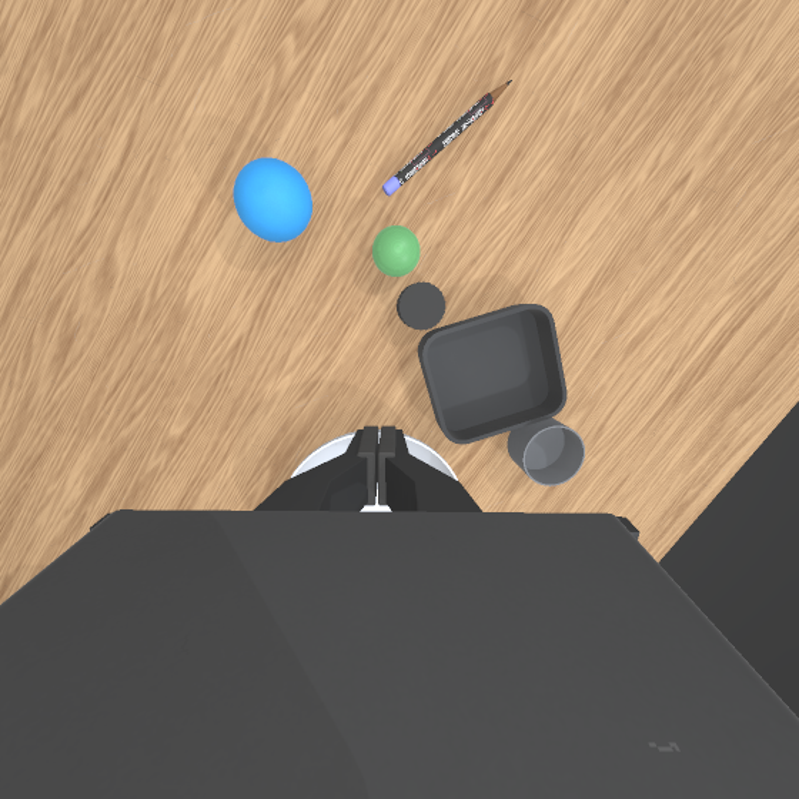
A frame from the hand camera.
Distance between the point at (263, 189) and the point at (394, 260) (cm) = 10.3
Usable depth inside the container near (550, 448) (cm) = 3.4
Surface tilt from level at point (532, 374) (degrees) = 0
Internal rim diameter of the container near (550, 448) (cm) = 5.6
